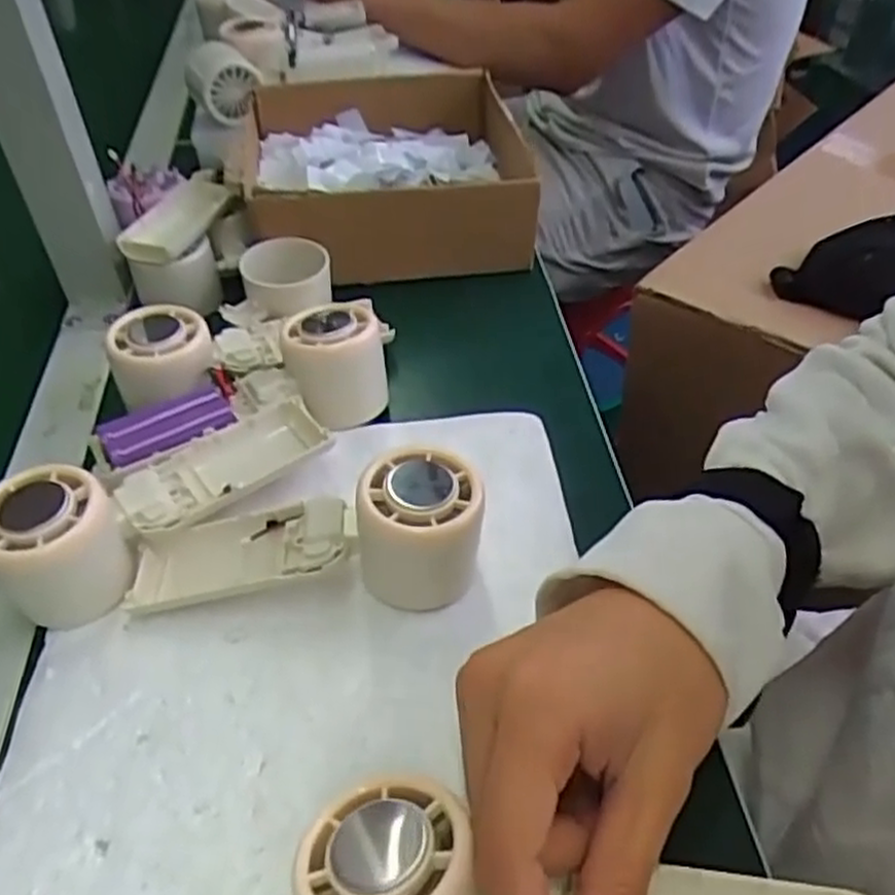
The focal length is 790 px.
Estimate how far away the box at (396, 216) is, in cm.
63.1
